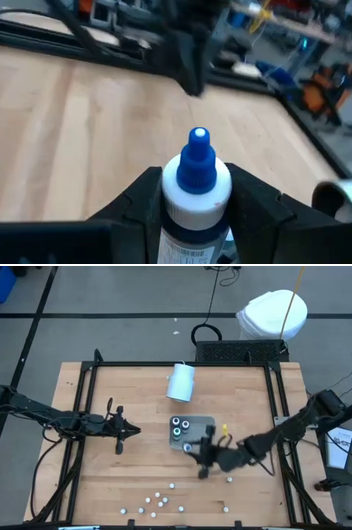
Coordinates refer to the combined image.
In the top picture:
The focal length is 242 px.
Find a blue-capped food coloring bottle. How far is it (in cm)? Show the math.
Pixel: (197, 175)
Endpoints: (163, 194), (228, 198)
Span in pixels = √((228 - 163)² + (198 - 194)²) = 65 px
True span ≈ 2.4 cm
Depth = focal length × true span / span in pixels = 242 × 2.4 / 65 = 8.9 cm
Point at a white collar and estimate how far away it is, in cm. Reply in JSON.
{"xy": [172, 191], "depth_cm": 8.7}
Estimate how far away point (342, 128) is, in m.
2.812
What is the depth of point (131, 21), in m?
0.274
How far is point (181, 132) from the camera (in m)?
0.444
